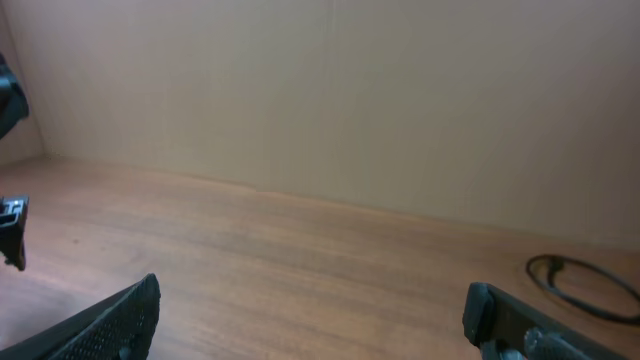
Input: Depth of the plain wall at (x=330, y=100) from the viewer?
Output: 61.6 cm
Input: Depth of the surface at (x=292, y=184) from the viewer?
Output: 70.6 cm
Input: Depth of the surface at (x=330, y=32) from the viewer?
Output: 57.3 cm
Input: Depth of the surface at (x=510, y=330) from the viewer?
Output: 7.7 cm
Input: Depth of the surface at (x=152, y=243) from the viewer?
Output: 52.4 cm
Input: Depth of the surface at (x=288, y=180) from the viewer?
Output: 70.6 cm
